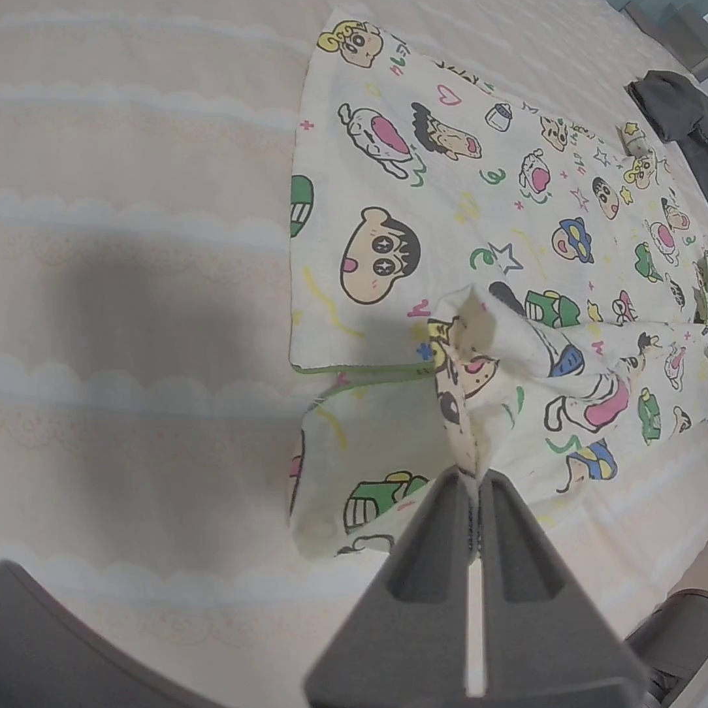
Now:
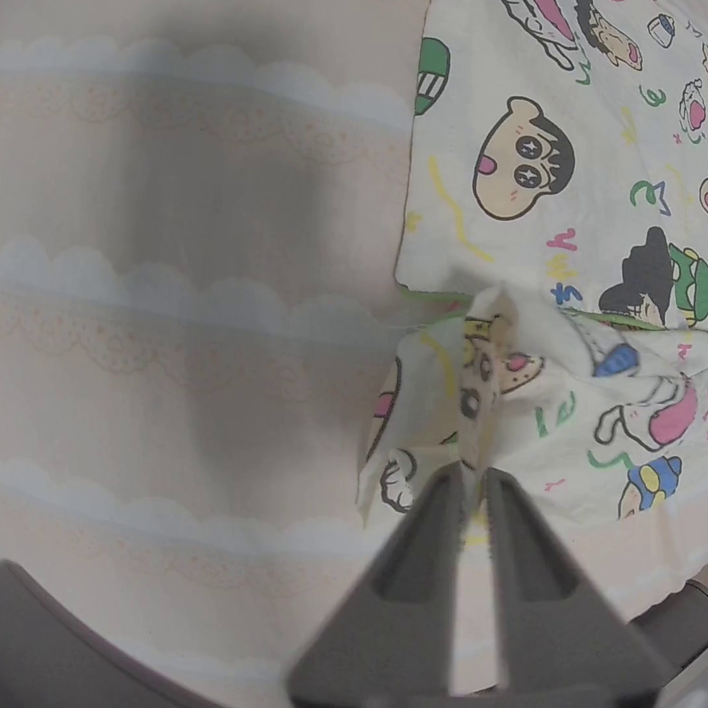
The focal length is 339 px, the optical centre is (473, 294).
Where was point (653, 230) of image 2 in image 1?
[495, 286]
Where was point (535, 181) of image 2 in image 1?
[391, 269]
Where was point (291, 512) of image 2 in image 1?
[238, 564]
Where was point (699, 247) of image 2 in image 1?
[560, 287]
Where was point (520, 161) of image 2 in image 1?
[377, 256]
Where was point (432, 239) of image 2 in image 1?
[313, 327]
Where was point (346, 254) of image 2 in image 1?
[251, 348]
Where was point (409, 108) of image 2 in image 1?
[286, 232]
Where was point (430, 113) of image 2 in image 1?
[301, 234]
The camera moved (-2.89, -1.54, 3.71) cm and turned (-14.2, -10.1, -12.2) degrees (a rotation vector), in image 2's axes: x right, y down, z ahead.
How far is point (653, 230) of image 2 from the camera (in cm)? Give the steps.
Match in image 1: (495, 286)
Lens distortion: too large to triangulate
Estimated depth ~ 13.7 cm
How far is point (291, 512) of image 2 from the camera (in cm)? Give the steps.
Match in image 1: (238, 564)
Lens distortion: too large to triangulate
Estimated depth ~ 9.5 cm
